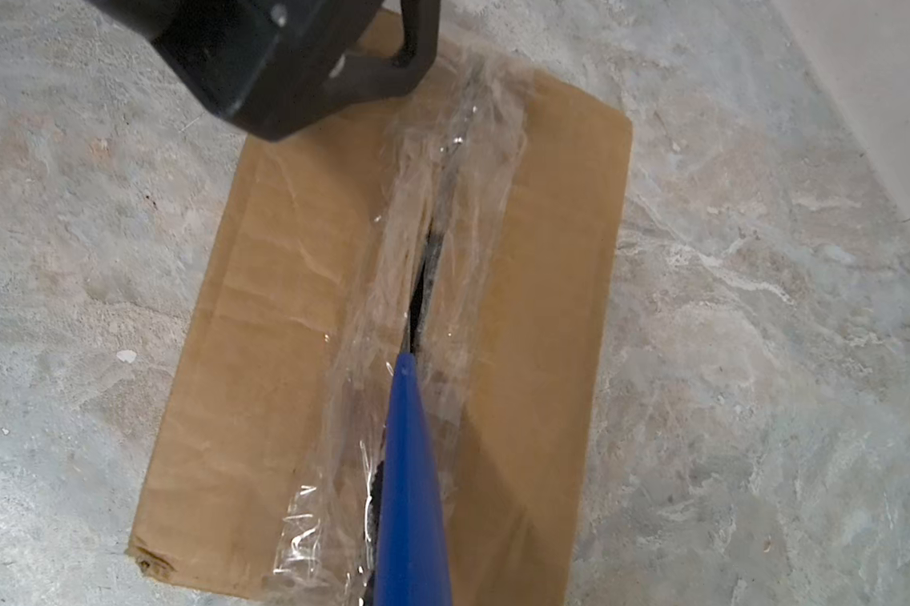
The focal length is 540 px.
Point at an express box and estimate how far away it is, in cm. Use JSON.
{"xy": [261, 363], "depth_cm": 15.6}
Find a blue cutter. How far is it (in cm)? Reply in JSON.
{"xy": [412, 497], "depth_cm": 9.7}
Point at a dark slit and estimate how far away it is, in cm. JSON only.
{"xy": [424, 289], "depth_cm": 16.9}
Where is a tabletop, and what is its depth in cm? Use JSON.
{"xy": [744, 363], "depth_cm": 40.9}
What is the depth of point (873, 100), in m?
0.474
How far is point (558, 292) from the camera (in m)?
0.185
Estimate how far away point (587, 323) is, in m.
0.187
